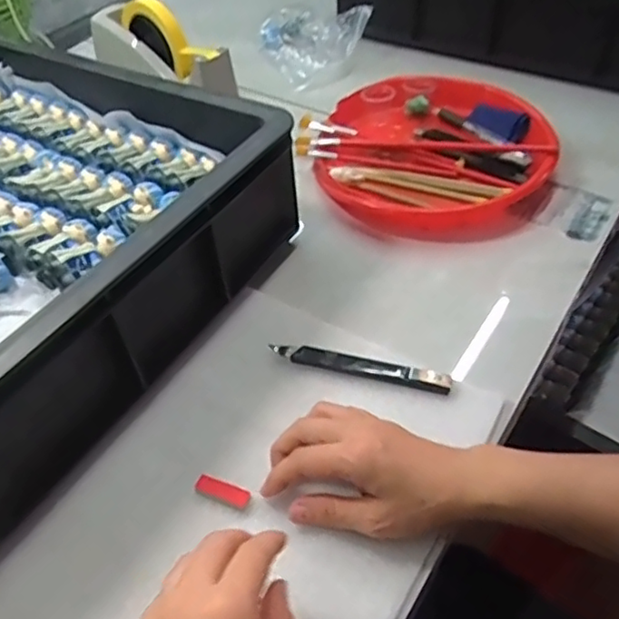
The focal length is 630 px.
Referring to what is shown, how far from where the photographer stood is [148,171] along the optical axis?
547 millimetres

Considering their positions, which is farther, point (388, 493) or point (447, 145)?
point (447, 145)

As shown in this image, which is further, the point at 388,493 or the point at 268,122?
the point at 268,122

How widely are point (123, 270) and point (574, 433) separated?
466 millimetres

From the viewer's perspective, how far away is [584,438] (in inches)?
24.48

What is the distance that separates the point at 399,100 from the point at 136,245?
17.35 inches

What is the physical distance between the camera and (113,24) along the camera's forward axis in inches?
28.95

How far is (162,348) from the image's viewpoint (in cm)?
52.5

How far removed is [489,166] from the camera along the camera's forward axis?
663 mm

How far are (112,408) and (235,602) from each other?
224 mm

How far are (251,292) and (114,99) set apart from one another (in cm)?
24.8

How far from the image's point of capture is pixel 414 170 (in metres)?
0.670

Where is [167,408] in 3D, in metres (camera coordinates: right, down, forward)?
(-0.105, 0.073, 0.463)

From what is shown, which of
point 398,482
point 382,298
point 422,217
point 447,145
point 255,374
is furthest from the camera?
point 447,145

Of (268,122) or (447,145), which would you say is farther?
(447,145)

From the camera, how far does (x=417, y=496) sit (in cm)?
36.8

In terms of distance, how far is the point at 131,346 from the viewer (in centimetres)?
51.7

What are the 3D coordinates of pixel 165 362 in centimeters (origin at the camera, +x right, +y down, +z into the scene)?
(-12.1, 4.5, 52.9)

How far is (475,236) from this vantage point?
61.7cm

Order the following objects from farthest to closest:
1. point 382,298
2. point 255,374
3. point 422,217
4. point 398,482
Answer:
point 422,217
point 382,298
point 255,374
point 398,482

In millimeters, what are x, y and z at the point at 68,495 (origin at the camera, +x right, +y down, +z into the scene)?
(-164, 126, 427)

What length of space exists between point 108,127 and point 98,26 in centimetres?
22.0

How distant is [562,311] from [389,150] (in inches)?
10.71
